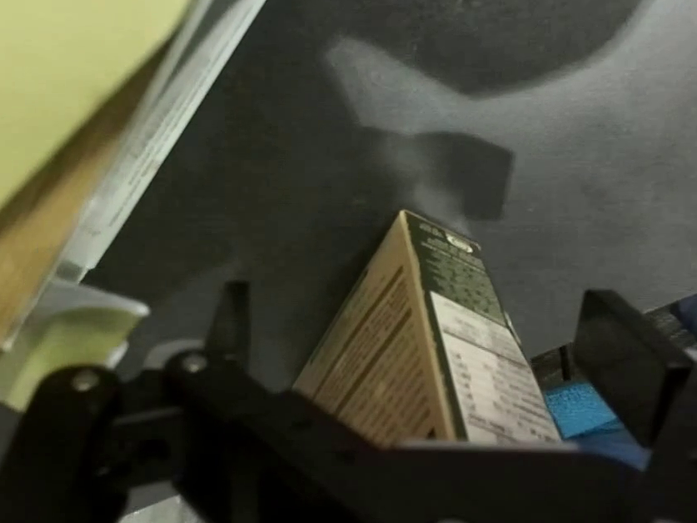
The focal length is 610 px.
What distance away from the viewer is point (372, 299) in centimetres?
22.1

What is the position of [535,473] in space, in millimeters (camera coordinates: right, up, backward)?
(28, -31, -94)

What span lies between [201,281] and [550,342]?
5.86 inches

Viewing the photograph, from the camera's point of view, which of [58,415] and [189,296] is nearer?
[58,415]

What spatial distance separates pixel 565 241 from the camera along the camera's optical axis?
0.245 m

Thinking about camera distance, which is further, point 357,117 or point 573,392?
point 573,392

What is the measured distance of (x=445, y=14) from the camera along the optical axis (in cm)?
20.8

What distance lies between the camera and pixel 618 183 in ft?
0.774

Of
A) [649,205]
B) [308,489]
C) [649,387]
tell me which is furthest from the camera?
[649,205]

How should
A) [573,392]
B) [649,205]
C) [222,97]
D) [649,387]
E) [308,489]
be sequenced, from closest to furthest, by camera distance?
[308,489] → [649,387] → [222,97] → [649,205] → [573,392]

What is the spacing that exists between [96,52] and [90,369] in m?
0.062

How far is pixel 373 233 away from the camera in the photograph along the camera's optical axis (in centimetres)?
24.4

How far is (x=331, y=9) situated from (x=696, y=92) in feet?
0.431

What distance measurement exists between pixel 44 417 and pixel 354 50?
162mm

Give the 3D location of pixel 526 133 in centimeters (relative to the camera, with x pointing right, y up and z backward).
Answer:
(6.5, 4.7, -22.7)

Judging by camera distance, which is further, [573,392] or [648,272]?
[573,392]

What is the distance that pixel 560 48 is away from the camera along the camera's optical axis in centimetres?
21.4

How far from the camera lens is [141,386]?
0.113 meters

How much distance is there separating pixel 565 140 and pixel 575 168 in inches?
0.47

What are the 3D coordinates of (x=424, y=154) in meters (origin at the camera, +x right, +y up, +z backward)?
(0.028, 0.040, -0.229)

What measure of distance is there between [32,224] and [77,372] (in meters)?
0.039

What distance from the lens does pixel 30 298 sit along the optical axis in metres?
0.079

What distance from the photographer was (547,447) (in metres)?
0.101
